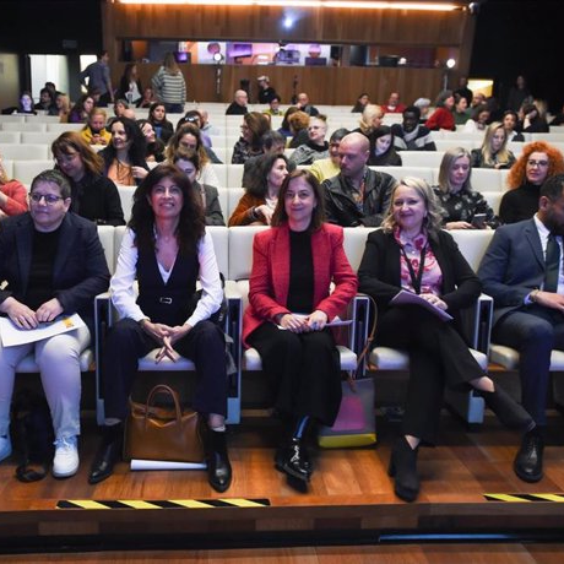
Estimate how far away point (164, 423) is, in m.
2.342
